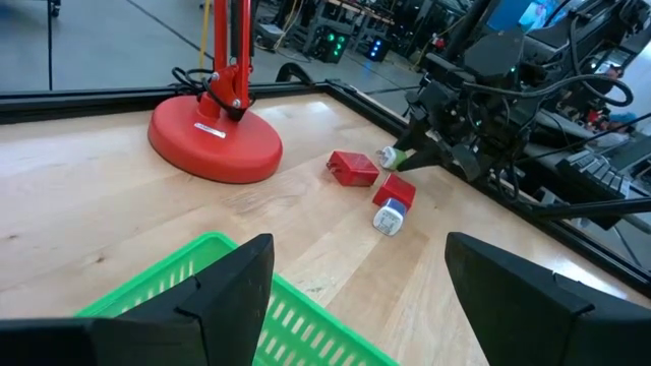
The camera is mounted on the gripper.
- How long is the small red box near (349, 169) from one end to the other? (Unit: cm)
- 7 cm
